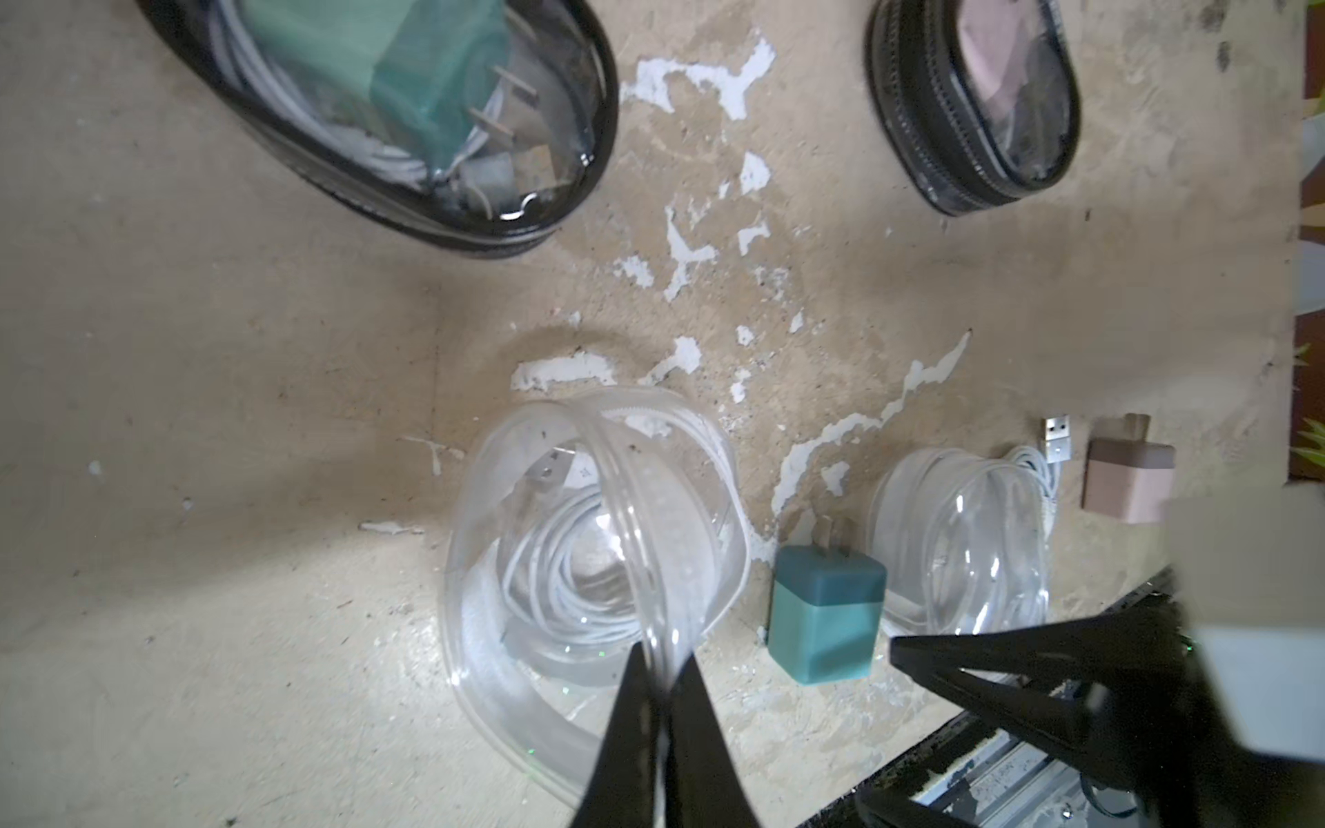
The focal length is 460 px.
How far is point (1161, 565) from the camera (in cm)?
34.2
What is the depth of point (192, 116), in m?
0.12
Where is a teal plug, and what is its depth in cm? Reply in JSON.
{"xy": [825, 584], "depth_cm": 18.3}
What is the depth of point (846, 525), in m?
0.22
